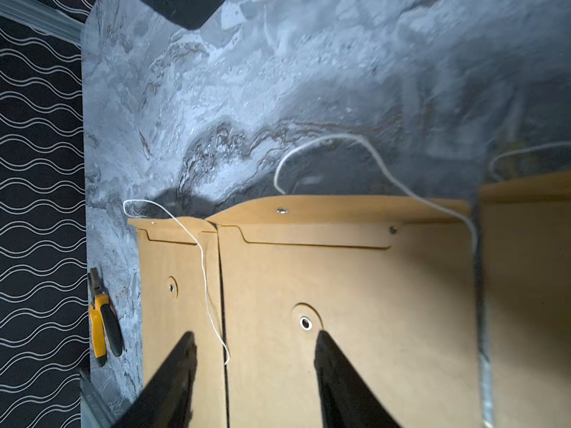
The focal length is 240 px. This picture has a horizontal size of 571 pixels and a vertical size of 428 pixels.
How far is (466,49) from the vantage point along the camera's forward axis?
119mm

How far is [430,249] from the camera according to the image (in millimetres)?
126

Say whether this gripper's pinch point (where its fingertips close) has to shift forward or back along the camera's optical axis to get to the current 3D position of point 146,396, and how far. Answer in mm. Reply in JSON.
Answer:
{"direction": "back", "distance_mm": 34}

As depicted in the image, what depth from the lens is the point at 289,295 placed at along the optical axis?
0.569 feet

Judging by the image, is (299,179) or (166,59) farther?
(166,59)

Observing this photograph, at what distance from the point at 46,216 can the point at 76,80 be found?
12.28 inches

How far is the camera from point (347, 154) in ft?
0.496

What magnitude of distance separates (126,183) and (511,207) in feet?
1.345

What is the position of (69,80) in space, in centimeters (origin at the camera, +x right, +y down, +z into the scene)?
(-51.2, -29.5, 50.0)

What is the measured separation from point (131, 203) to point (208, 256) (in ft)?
0.640

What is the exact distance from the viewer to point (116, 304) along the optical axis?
0.370m

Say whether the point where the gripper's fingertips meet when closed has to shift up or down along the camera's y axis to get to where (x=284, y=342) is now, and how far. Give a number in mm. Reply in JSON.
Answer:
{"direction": "down", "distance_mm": 39}

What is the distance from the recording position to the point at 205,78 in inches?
8.93

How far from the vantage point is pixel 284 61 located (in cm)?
17.4

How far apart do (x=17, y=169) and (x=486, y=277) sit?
2.337 ft

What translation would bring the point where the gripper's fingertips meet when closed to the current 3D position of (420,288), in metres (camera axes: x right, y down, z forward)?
(0.077, -0.015, 0.034)

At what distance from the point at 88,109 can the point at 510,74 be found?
61.7cm

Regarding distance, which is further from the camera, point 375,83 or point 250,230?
point 250,230

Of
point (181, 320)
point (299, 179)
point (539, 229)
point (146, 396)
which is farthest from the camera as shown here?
point (181, 320)

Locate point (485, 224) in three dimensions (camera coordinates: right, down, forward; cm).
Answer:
(8.5, 0.4, 11.5)

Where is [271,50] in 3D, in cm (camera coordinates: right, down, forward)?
(-1.1, -11.6, 18.0)

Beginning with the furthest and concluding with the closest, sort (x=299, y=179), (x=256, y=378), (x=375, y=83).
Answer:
1. (x=256, y=378)
2. (x=299, y=179)
3. (x=375, y=83)

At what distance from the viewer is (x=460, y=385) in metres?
0.123

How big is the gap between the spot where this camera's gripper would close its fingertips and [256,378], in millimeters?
126

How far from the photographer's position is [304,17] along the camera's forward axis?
164 mm

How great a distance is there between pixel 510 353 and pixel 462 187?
67 mm

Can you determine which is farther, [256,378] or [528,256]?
[256,378]
